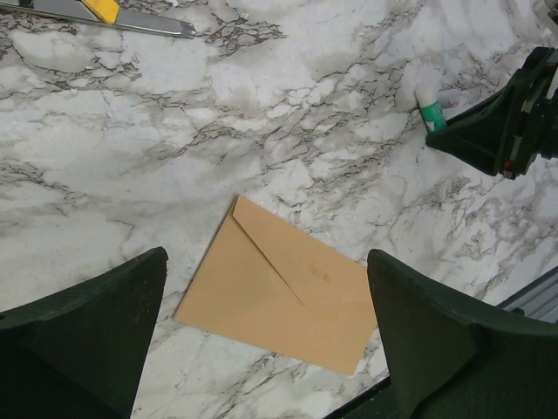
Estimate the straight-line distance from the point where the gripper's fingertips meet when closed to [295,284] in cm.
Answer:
17.5

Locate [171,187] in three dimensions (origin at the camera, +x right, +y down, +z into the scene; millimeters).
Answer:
(-81, -19, 250)

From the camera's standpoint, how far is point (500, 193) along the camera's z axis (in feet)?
1.59

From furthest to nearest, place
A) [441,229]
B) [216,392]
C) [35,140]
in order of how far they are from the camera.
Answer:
[441,229] → [216,392] → [35,140]

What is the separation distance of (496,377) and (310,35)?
29.6 centimetres

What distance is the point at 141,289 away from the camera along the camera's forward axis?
122mm

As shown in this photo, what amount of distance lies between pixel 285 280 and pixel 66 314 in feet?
0.79

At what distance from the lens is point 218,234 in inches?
10.75

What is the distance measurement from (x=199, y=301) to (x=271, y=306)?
0.07 metres

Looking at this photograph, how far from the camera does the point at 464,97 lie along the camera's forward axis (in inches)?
16.25

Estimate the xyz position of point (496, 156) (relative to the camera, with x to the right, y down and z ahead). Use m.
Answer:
(0.209, -0.055, 0.329)

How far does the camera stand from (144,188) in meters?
0.24

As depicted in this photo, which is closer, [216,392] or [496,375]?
[496,375]

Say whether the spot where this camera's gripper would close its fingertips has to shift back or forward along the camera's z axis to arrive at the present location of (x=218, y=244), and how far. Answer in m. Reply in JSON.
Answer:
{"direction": "forward", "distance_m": 0.125}

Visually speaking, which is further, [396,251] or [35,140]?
[396,251]

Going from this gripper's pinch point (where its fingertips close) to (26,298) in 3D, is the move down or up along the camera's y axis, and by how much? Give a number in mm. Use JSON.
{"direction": "down", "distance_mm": 34}

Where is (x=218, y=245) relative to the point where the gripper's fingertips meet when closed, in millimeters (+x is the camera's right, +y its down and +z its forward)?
(-44, 7, 125)

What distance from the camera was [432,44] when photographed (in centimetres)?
37.2

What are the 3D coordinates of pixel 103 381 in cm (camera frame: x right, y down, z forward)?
(-5.1, 4.7, 9.6)

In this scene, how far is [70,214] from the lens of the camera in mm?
220

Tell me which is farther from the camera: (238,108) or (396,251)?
(396,251)

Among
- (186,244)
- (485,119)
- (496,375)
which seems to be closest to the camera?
(496,375)

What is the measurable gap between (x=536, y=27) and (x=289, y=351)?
547mm

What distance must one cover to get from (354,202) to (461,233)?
0.20 meters

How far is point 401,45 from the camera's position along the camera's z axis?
34.9 centimetres

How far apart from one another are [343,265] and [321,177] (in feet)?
0.31

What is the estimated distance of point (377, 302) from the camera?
135 millimetres
